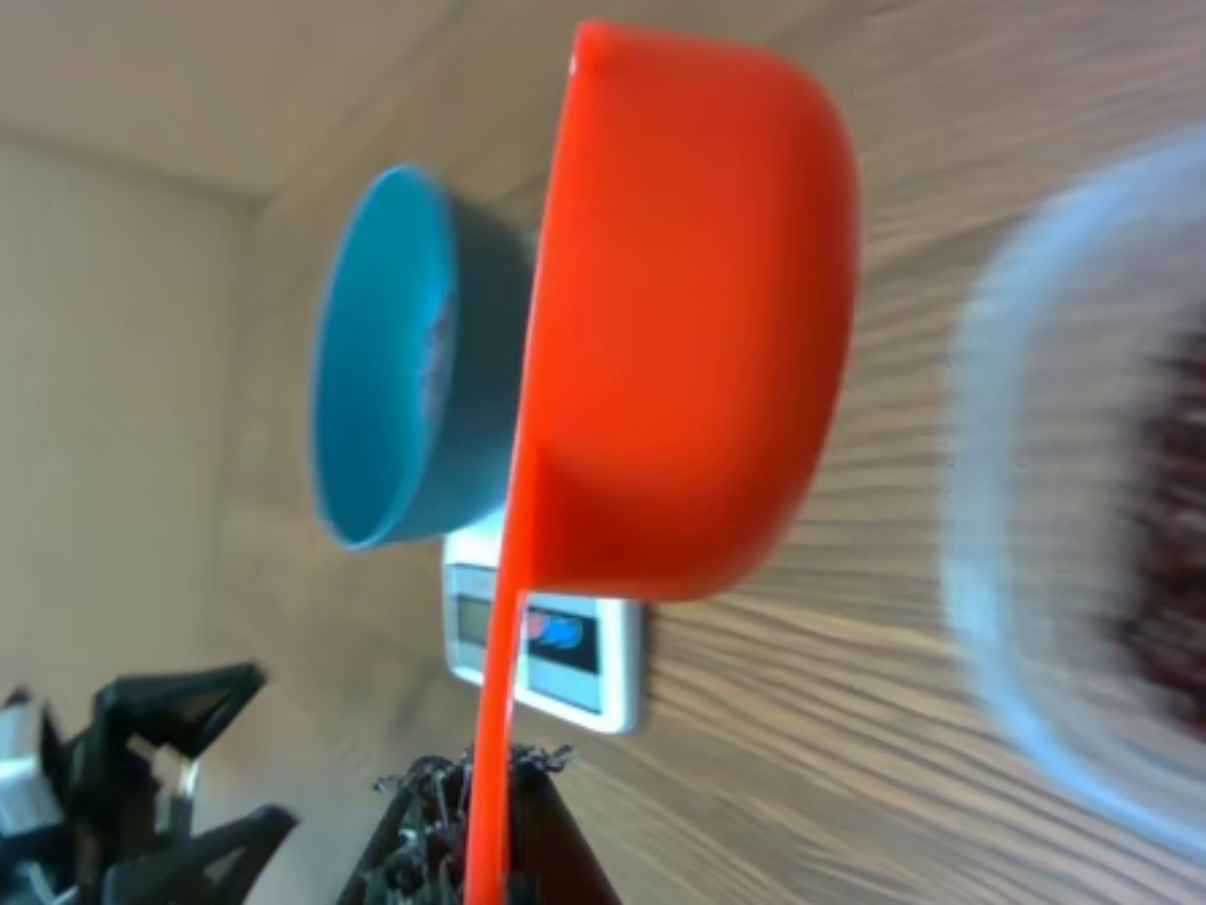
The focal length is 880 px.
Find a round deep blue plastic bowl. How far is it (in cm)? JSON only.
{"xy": [407, 299], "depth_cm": 45.4}
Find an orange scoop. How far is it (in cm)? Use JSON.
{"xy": [697, 261], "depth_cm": 9.4}
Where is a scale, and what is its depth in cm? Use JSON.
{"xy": [575, 667], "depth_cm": 37.3}
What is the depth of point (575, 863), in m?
0.069
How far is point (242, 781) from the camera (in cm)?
89.9
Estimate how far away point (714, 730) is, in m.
0.323
